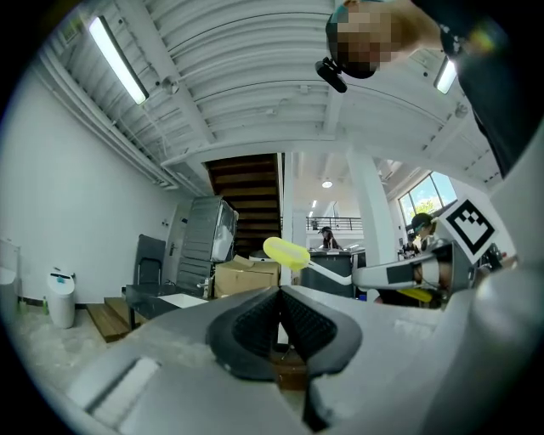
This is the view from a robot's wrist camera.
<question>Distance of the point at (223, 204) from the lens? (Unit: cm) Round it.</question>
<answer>162 centimeters</answer>
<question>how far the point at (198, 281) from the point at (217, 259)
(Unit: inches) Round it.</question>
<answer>13 inches</answer>
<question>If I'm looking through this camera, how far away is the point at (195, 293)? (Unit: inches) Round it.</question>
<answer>37 inches</answer>
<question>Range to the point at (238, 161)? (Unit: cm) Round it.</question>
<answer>201 centimeters</answer>
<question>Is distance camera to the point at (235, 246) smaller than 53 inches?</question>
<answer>no</answer>
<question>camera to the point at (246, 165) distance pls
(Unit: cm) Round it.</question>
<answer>200 centimeters</answer>
